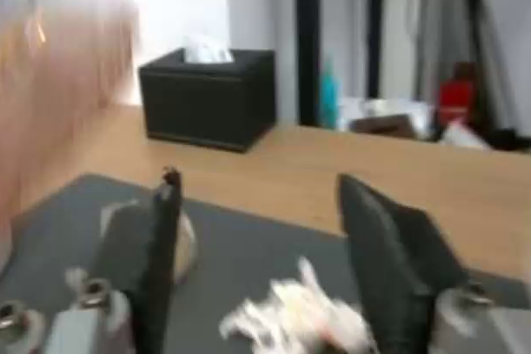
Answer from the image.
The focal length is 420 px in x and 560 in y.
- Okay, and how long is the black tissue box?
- 22.6 centimeters
